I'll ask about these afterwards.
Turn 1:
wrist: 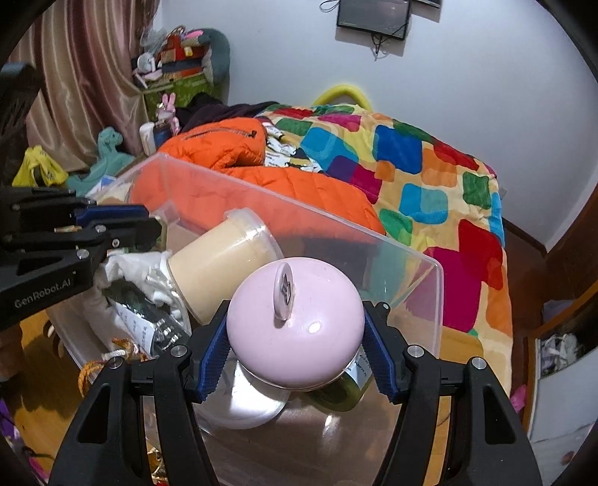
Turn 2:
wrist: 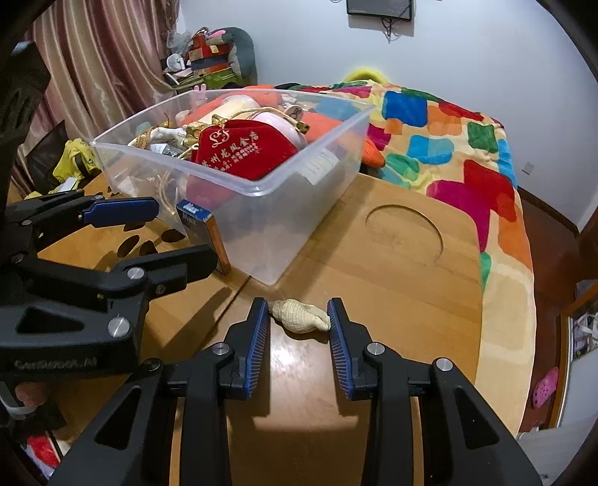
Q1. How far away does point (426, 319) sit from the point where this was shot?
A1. 0.121m.

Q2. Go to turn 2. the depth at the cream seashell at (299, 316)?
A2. 0.111m.

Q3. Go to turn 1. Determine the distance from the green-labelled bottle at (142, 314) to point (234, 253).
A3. 0.065m.

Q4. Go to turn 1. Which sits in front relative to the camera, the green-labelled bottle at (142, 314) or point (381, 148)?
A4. The green-labelled bottle at (142, 314).

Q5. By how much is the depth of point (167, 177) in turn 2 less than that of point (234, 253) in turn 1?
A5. 0.023m.

